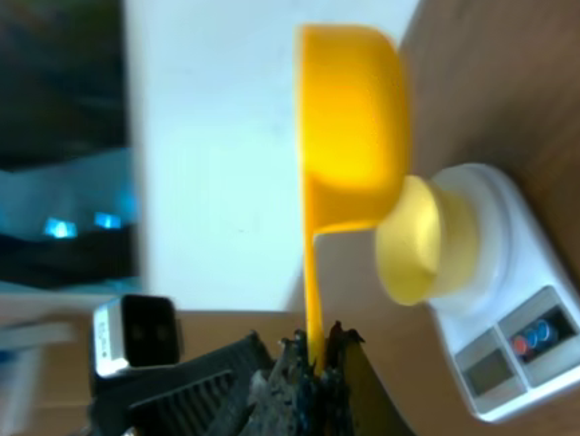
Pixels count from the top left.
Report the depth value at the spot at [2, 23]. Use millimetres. 684mm
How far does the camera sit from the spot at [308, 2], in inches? 21.7in
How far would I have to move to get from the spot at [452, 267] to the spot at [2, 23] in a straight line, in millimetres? 749mm
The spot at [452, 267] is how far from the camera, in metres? 0.347m
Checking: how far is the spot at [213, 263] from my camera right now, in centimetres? 99.7cm
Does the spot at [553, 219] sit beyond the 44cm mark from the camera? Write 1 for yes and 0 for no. 0
